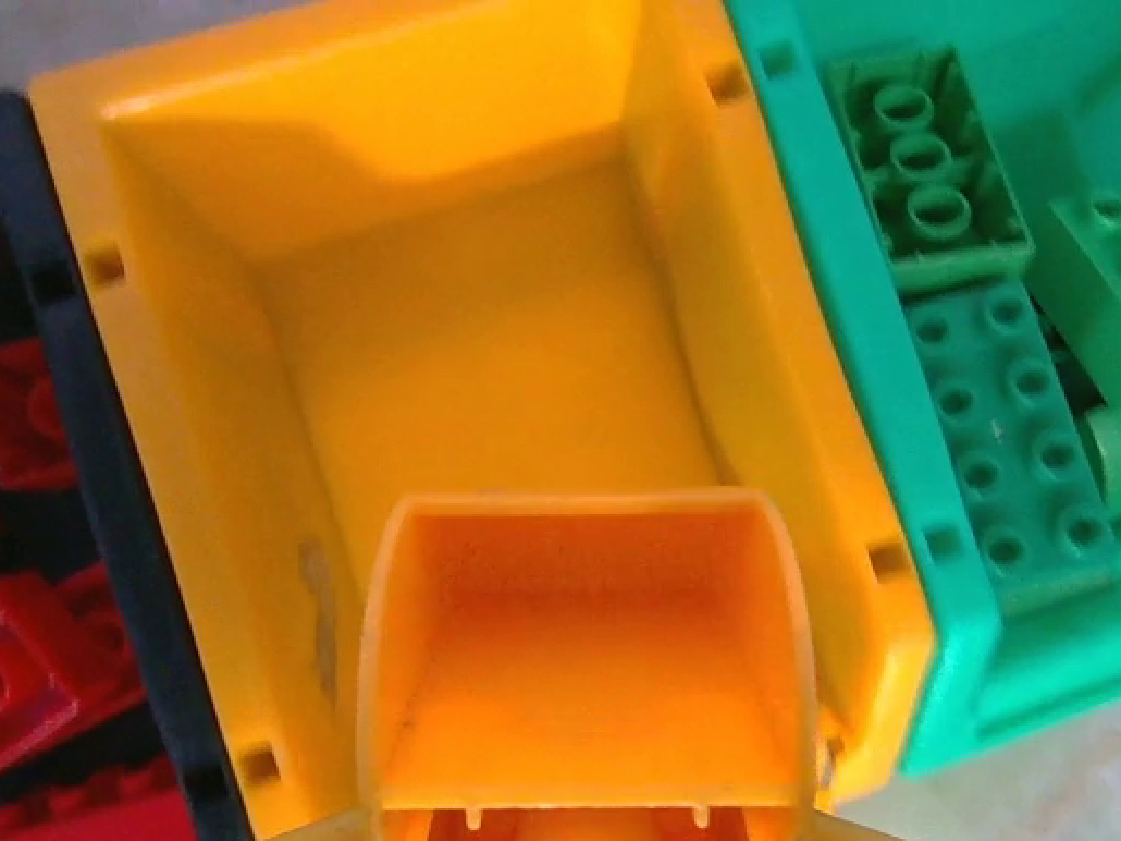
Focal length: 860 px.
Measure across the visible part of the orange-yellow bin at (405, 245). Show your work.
Real span ≈ 11.9 cm
Edges: (161, 523), (821, 321)
Span in pixels = sqrt((821 - 161)^2 + (523 - 321)^2) = 690 px
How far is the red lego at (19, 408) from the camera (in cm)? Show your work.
Real span ≈ 3.4 cm
Edges: (3, 344), (39, 488)
Span in pixels = sqrt((39 - 3)^2 + (488 - 344)^2) = 148 px
Depth = focal length * real span / span in pixels = 860 * 3.4 / 148 = 19.8 cm
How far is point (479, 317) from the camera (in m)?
0.221
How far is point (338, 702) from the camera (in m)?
0.176
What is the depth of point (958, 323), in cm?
18.2
